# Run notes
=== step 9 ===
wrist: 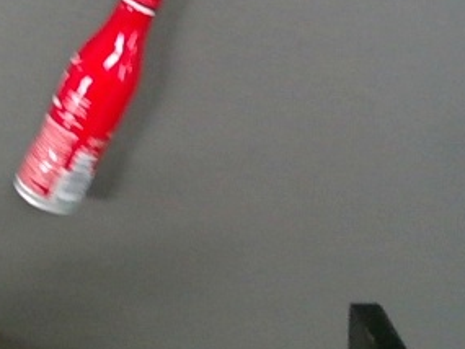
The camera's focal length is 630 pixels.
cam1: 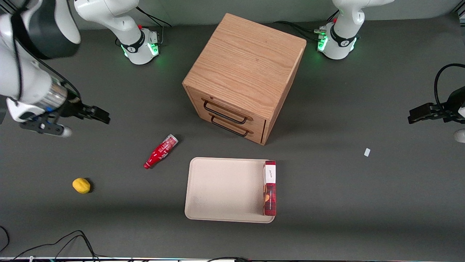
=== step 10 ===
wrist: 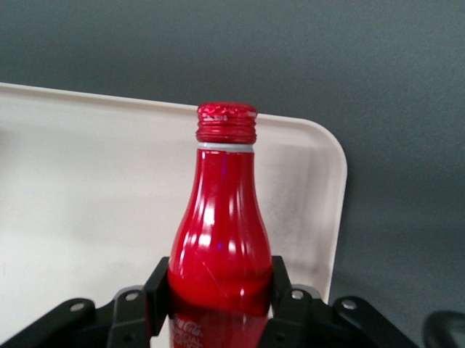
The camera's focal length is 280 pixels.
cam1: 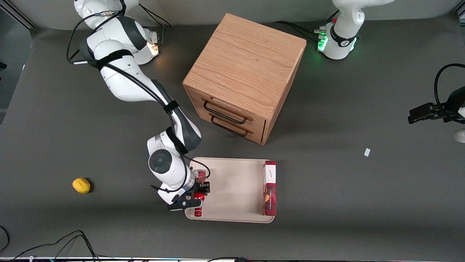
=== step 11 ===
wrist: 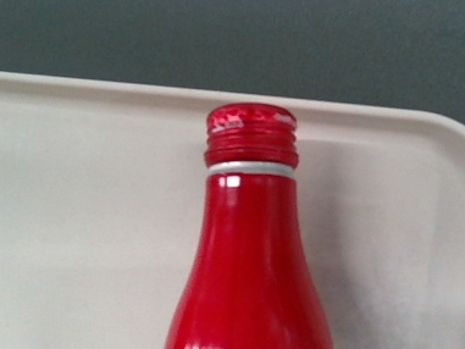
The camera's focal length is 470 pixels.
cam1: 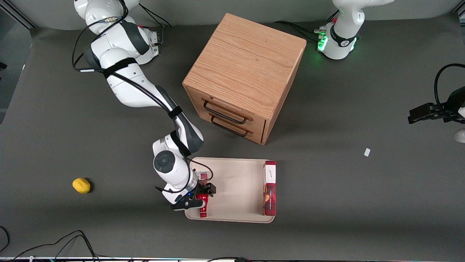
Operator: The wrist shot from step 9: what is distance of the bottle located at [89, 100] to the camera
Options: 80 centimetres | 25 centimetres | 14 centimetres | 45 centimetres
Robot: 45 centimetres
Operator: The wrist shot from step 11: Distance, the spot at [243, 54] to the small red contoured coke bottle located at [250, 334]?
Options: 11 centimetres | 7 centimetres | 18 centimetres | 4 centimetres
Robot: 11 centimetres
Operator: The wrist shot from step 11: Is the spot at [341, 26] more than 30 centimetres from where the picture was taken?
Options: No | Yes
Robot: No
